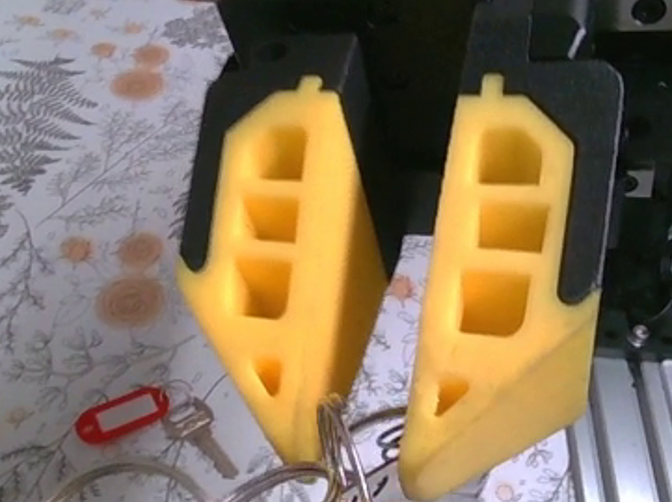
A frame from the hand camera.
Q: The spot at x=416, y=203 and the keys at pixel x=120, y=419: which one is nearer to the camera?
A: The spot at x=416, y=203.
Q: How far is it from the keys at pixel x=120, y=419 over to the spot at x=183, y=82? [inches]
A: Approx. 11.9 in.
Q: How far apart are the spot at x=410, y=263 and the spot at x=200, y=435 in real space, point to point? [inches]
A: Approx. 6.9 in.
Q: how much further is the spot at x=36, y=77 than the spot at x=488, y=222 from the cam
[inches]
A: Approx. 18.2 in.
Q: What's the camera depth reading for the spot at x=453, y=170? [inches]
A: Approx. 4.5 in.
Q: I need to know which of the spot at x=200, y=435 and the spot at x=410, y=263 is farther from the camera.
A: The spot at x=410, y=263.
Q: What's the distance to the spot at x=183, y=82 from the camera position? [inches]
A: Approx. 22.9 in.
Q: I'd like to know the distance between the spot at x=416, y=203 and the spot at x=488, y=222. [inches]
A: Approx. 2.4 in.
